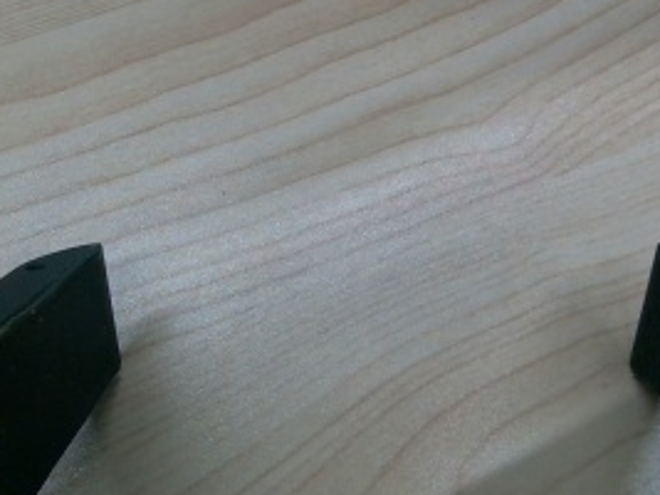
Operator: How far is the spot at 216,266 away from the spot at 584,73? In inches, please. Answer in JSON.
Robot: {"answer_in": 4.1}
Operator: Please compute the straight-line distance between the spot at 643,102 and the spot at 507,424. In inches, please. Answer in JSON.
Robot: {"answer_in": 3.6}
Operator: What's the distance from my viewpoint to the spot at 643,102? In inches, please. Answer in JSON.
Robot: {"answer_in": 5.3}
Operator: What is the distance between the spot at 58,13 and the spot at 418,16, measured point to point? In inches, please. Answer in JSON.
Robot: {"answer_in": 3.9}
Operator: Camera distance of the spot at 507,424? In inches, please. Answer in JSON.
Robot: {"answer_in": 3.9}
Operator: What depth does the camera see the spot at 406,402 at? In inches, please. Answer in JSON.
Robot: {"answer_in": 3.9}
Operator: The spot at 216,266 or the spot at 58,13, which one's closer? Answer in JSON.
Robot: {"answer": "spot at 216,266"}
